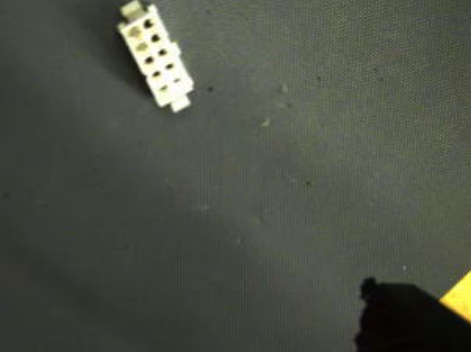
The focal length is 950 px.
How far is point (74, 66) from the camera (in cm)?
23.6
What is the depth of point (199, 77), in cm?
23.6
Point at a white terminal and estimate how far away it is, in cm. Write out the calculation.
Location: (158, 57)
Opposite edges: (130, 2), (185, 107)
Size in pixels = sqrt((185 - 130)^2 + (107 - 2)^2) = 119 px
Real size ≈ 2.9 cm
Depth = focal length * real size / size in pixels = 950 * 2.9 / 119 = 23.2 cm
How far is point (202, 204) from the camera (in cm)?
24.9
